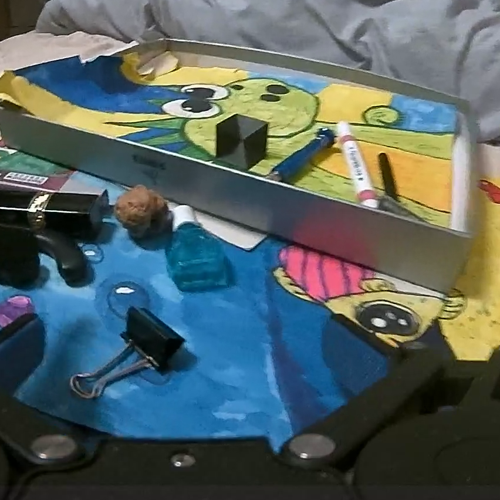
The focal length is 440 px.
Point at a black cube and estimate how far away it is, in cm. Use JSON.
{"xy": [239, 135], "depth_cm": 30.0}
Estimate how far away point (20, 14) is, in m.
1.16
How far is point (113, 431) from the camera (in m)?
0.14
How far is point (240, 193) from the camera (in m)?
0.23
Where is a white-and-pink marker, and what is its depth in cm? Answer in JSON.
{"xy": [347, 142], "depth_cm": 30.3}
